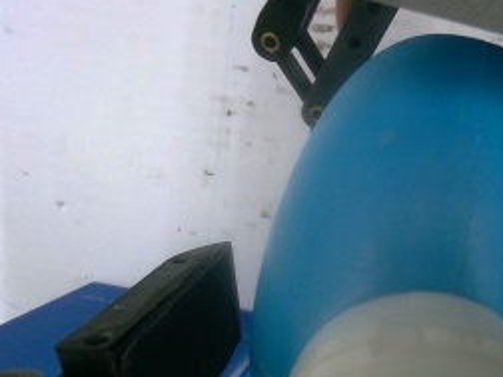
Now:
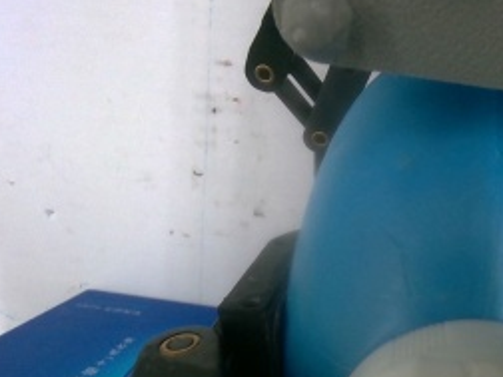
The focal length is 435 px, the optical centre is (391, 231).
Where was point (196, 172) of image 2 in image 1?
[207, 172]
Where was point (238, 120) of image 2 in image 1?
[252, 123]
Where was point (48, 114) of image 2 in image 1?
[67, 109]
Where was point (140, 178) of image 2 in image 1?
[152, 175]
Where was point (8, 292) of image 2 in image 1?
[13, 281]
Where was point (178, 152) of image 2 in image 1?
[191, 151]
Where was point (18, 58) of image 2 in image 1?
[42, 54]
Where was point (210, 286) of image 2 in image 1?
hidden
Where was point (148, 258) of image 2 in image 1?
[154, 253]
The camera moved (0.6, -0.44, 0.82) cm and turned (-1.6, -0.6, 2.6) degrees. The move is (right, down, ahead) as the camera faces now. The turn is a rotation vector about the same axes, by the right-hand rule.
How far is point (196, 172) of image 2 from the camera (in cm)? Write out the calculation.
In image 1: (207, 172)
Lens distortion: small
Corrected for the turn = (207, 172) rotated by (1.6, 0.6, -2.6) degrees = (209, 168)
Shift in x = 209 − 196 = 13 px
Pixels from centre = 209 − 391 = -182 px
Depth = (focal length × move right − pixels from centre × move ahead) / shift = (435 × 0.6 − (-182) × 0.82) / 13 = (261 − (-149.24)) / 13 = 410.24 / 13 = 31.6 cm
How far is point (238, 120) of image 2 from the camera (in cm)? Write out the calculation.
In image 1: (252, 123)
Lens distortion: small
Corrected for the turn = (252, 123) rotated by (1.6, 0.6, -2.6) degrees = (251, 117)
Shift in x = 251 − 238 = 13 px
Pixels from centre = 251 − 391 = -140 px
Depth = (focal length × move right − pixels from centre × move ahead) / shift = (435 × 0.6 − (-140) × 0.82) / 13 = (261 − (-114.8)) / 13 = 375.8 / 13 = 28.9 cm
